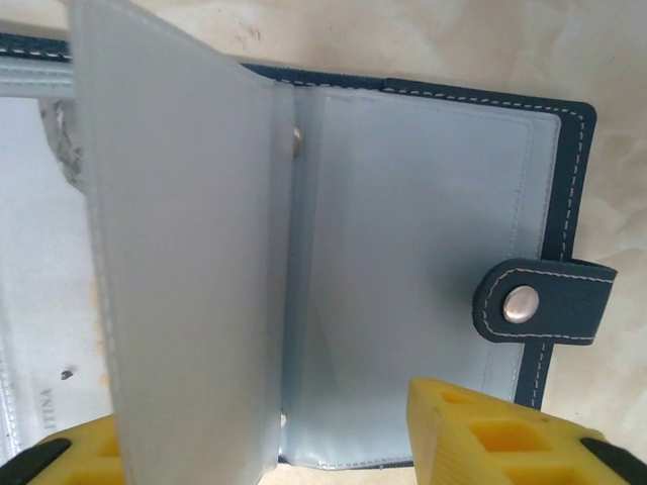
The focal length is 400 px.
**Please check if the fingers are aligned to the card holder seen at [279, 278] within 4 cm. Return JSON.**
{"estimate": true}

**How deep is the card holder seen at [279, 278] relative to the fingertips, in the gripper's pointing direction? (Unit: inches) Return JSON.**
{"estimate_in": 0.7}

